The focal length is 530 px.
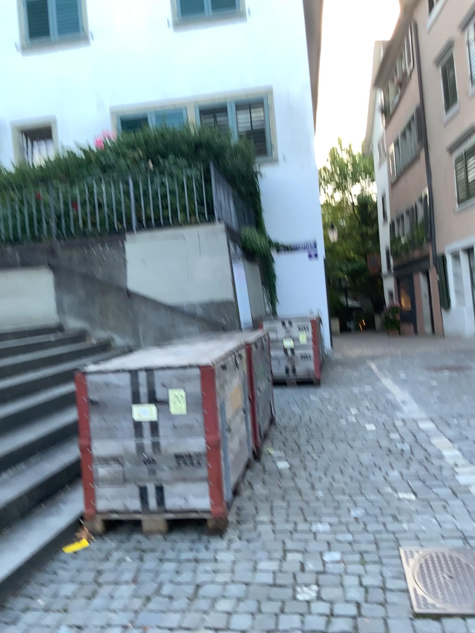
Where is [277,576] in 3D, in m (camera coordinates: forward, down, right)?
(2.37, 1.20, 0.18)

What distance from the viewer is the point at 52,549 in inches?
107

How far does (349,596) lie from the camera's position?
7.20 ft

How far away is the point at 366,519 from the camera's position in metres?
2.85

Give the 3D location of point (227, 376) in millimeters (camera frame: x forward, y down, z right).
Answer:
(3494, 441, -59)

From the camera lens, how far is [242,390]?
3818mm

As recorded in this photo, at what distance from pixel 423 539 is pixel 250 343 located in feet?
6.32

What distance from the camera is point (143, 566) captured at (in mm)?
2533

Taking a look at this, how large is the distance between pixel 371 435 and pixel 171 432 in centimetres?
209

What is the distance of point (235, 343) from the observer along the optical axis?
374 cm

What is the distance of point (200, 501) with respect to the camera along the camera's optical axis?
2879mm

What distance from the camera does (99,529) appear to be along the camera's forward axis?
2949 mm

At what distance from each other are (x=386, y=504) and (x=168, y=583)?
134cm

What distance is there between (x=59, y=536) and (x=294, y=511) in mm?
1304

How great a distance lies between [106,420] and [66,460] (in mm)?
868

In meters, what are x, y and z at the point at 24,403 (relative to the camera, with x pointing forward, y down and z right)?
(4.30, 0.77, -1.73)

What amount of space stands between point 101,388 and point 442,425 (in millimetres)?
2970

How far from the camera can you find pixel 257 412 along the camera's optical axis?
4.28 meters
